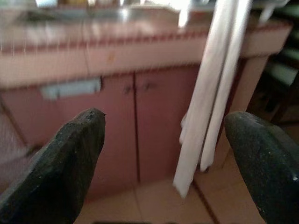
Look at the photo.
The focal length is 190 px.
Report the depth value at the cupboard doors at (126, 121). Give it in centimeters. Number only.

62.0

Calculate the distance from the surface at (125, 92) to the cupboard doors at (126, 121). Give it in centimeters. Number only.

11.8

What depth does the camera see the surface at (144, 186) at in centimeters? Number only.

93.1

What's the front-to-back distance from the surface at (53, 73) to the surface at (125, 92), relative to the camera in centimeters? Number only.

13.8

Can you tell me which is farther away, the surface at (211, 35) or the surface at (281, 102)?

surface at (281, 102)

